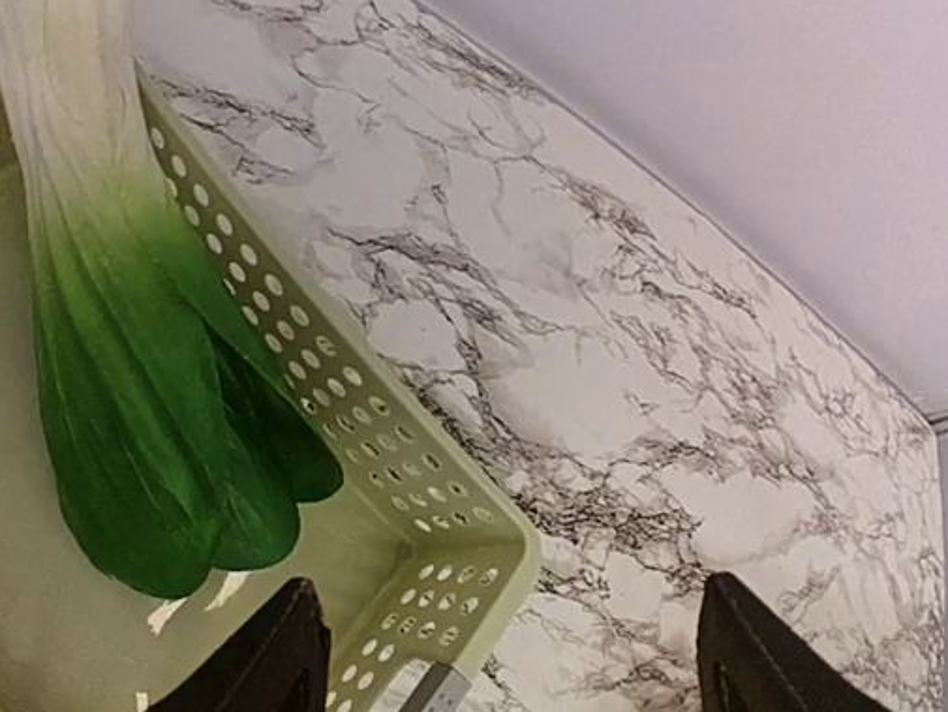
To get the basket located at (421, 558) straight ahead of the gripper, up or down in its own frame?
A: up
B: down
B: down
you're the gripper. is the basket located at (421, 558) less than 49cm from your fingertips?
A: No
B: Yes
B: Yes
